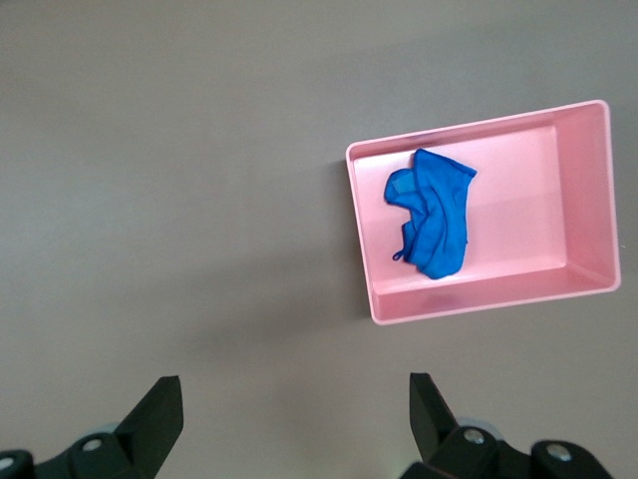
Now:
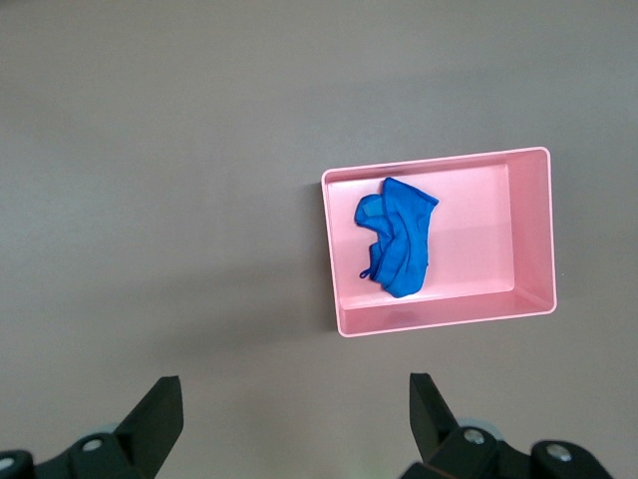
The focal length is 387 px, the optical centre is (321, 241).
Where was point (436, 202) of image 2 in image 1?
[473, 173]
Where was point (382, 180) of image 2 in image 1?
[412, 152]
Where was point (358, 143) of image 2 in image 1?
[384, 113]
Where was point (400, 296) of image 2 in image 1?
[437, 278]
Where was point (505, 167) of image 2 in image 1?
[553, 128]
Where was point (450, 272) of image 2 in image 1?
[492, 250]
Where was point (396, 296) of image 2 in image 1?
[433, 278]
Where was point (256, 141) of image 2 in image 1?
[274, 119]
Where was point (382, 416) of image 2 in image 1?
hidden
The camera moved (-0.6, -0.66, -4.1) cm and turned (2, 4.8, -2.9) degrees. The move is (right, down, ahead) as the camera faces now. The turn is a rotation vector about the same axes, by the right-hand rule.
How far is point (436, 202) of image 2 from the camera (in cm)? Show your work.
In image 1: (473, 173)
Lens distortion: small
Corrected for the turn = (473, 173) rotated by (-2, -4.8, 2.9) degrees = (439, 195)
Disparity in y = 195 - 202 = -7 px, too small to triangulate
Estimated depth: about 61.9 cm
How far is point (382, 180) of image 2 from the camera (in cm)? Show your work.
In image 1: (412, 152)
Lens distortion: small
Corrected for the turn = (412, 152) rotated by (-2, -4.8, 2.9) degrees = (382, 171)
Disparity in y = 171 - 180 = -9 px, too small to triangulate
Estimated depth: about 63.2 cm
